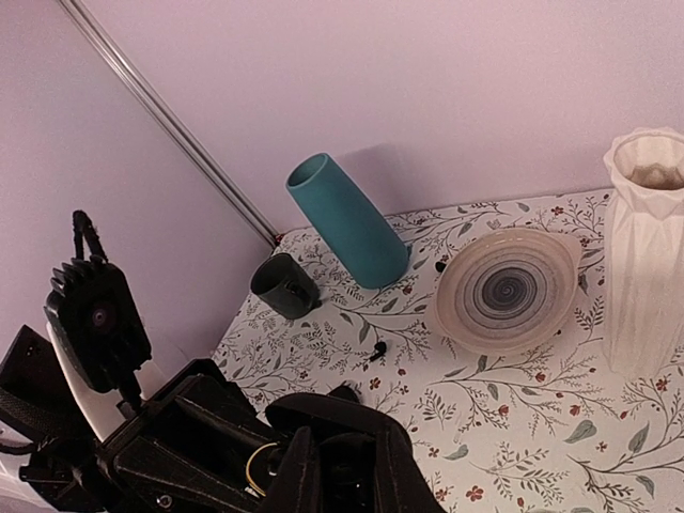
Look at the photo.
<question>Estimate where the white vase is relative to the camera in 3D, returning x, y, z in mm with axes x right, y down, z forward.</question>
<answer>(199, -62, 178)</answer>
